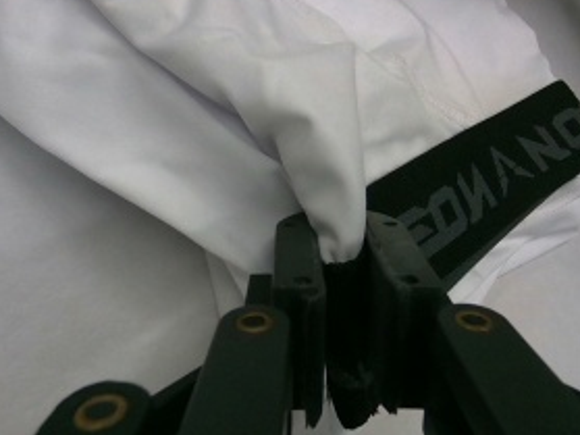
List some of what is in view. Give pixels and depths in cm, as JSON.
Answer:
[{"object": "waistband", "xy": [497, 177], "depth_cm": 14.5}]

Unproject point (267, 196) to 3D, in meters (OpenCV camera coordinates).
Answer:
(-0.005, -0.005, 0.103)

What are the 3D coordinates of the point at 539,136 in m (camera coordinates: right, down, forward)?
(0.091, -0.030, 0.162)

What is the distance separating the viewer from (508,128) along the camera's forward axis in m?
0.16

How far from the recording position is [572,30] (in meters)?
0.24

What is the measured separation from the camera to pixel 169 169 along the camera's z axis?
0.10 metres

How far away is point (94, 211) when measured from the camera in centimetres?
11.1

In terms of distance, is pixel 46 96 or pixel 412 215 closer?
pixel 46 96

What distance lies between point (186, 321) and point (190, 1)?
0.258 feet

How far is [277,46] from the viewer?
0.12 metres

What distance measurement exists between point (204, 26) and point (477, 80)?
0.12 m

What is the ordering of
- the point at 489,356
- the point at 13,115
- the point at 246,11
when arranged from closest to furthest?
the point at 489,356 → the point at 13,115 → the point at 246,11

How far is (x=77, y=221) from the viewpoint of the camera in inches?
4.37

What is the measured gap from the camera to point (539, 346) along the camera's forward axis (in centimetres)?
16.8

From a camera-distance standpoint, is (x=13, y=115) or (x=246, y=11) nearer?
(x=13, y=115)

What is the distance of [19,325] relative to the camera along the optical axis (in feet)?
0.33

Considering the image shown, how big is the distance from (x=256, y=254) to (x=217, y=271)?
0.45 inches

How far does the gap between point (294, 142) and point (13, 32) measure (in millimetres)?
60
